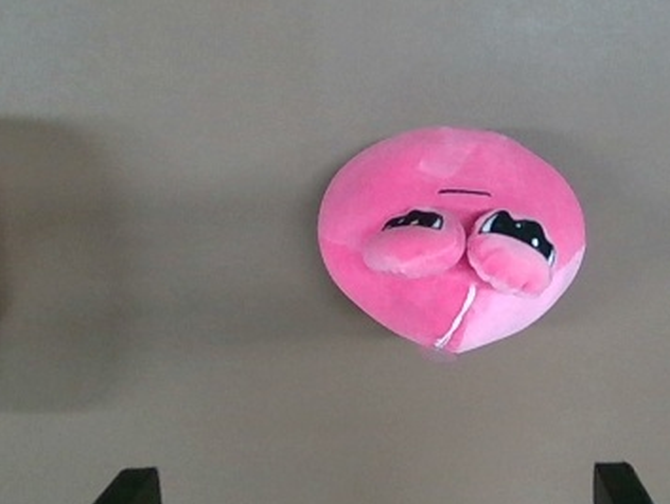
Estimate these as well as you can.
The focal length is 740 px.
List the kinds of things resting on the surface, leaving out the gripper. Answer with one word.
plushie

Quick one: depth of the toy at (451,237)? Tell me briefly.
Somewhere near 42.1cm.

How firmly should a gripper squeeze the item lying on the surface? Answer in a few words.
Gently, since it is soft

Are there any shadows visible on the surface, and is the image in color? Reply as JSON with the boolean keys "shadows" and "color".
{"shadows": true, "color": true}

